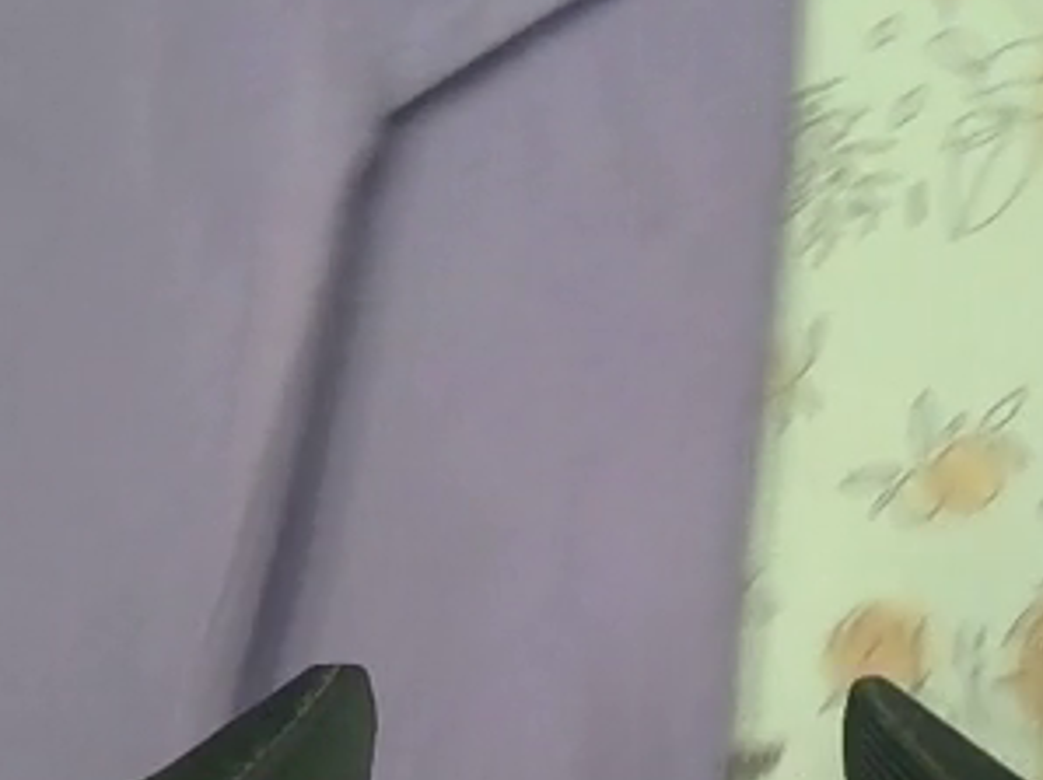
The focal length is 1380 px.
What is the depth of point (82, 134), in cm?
27.9
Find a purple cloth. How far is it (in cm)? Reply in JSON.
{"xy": [533, 480], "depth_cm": 26.6}
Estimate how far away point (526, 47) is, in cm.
27.0
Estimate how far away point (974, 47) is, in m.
0.261
